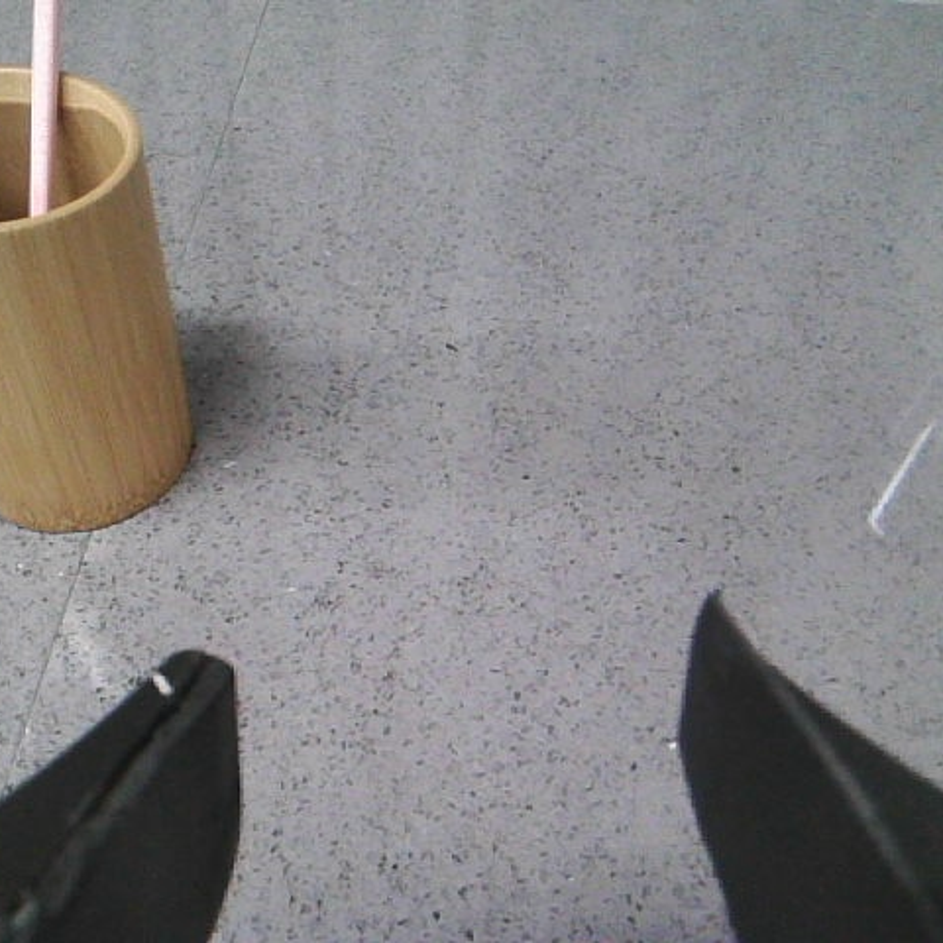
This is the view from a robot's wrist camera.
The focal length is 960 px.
Q1. Does dragging the yellow-brown bamboo cylinder seen at <16, 295> rightward take it away from the middle of the image?
A1. No

Q2. Were the yellow-brown bamboo cylinder seen at <16, 295> exchanged with an item placed at the very middle of the picture, in which direction, left or right, would the item be carried?
A2. Left

